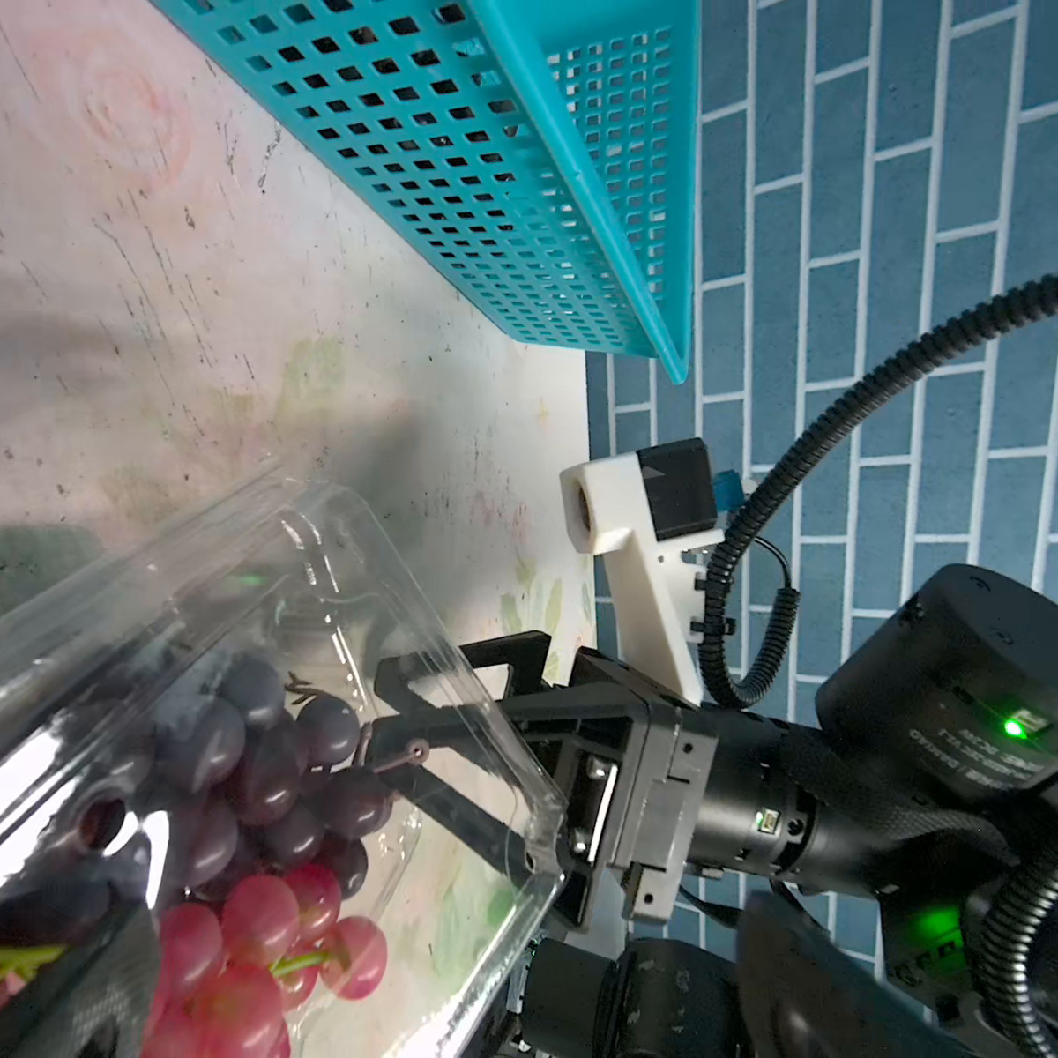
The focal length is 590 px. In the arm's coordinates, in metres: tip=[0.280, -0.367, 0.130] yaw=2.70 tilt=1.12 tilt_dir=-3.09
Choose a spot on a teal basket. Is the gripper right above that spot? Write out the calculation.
Teal basket: pixel (502, 119)
Going straight down, the gripper lands at: (140, 802)
Offset right in the image: about 0.080 m
Offset up in the image: about 0.172 m
Image right, in the arm's axes = (cos(yaw), sin(yaw)) = (cos(2.70), sin(2.70)) = (-0.904, 0.427)
Image up, in the arm's axes = (-sin(yaw), cos(yaw)) = (-0.427, -0.904)
Move = offset right * image right + offset up * image up = 0.080 * (-0.904, 0.427) + 0.172 * (-0.427, -0.904) = (-0.146, -0.121) m
Target = tip + move = (0.280, -0.367) + (-0.146, -0.121) = (0.134, -0.488) m
Distance to move = sqrt((-0.146)^2 + (-0.121)^2) = 0.190 m
Lined up (within 0.02 m)? 0.190 >= 0.02, so no
